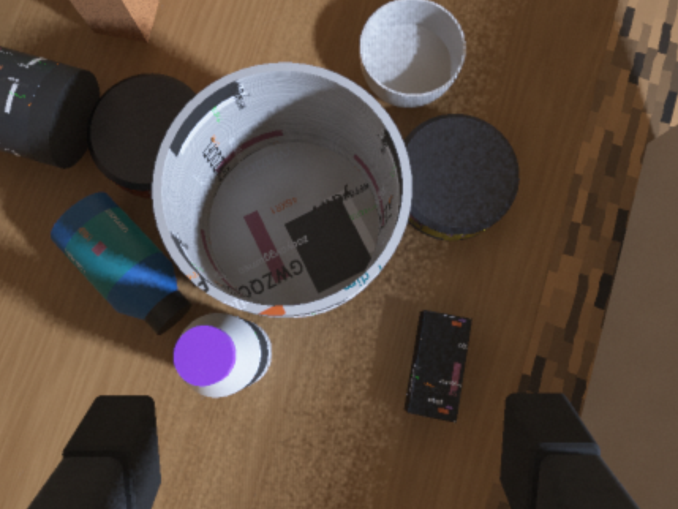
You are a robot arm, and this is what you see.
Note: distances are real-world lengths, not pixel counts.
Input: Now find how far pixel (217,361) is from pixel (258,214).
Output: 6 in
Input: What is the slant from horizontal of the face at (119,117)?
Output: 0 degrees
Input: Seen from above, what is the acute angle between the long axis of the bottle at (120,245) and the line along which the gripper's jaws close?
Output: 46 degrees
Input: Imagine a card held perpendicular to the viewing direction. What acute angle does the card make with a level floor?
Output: 8 degrees
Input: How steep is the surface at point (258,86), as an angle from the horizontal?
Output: 90 degrees
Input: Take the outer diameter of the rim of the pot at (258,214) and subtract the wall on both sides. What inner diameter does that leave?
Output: 5 in
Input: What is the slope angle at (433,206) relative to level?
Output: 0 degrees
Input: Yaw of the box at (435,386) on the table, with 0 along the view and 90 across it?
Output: 6 degrees
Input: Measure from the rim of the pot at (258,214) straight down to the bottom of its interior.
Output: 5 in
